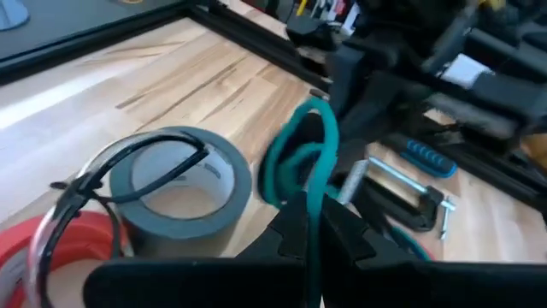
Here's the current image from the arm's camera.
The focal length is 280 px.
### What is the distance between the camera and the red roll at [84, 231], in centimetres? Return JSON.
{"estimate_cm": 19.0}

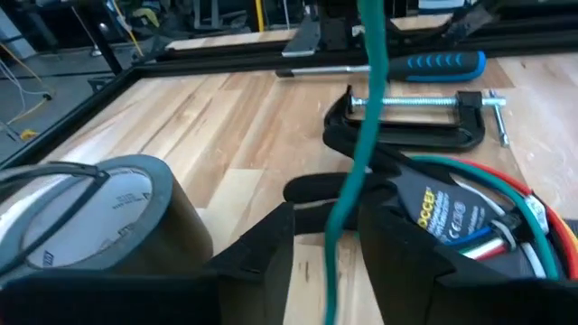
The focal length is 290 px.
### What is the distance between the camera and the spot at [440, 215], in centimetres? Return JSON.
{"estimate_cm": 19.5}

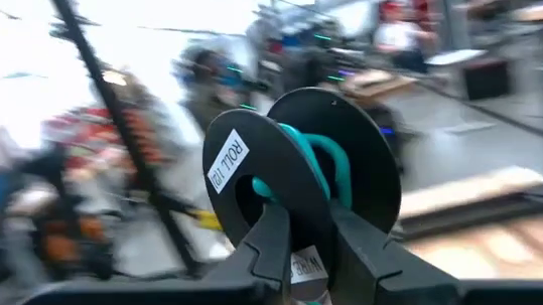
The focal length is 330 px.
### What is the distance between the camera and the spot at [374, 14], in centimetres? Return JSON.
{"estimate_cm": 469.9}

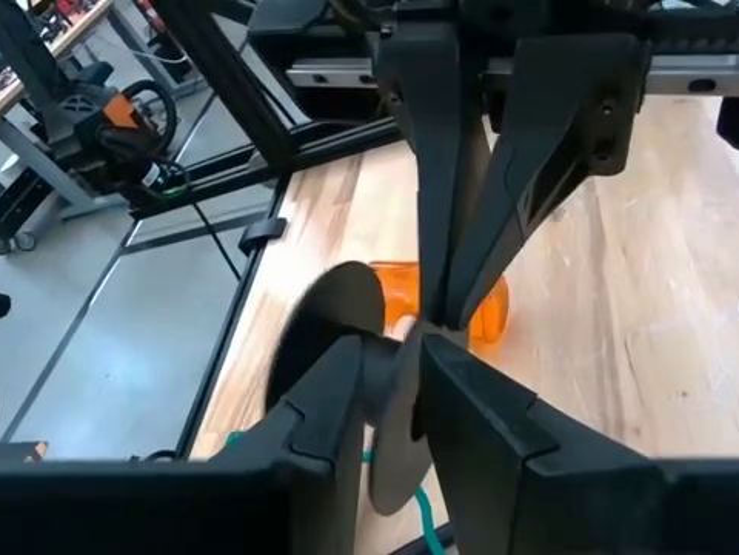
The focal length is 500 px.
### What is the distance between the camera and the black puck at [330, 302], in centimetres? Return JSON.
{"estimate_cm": 15.0}

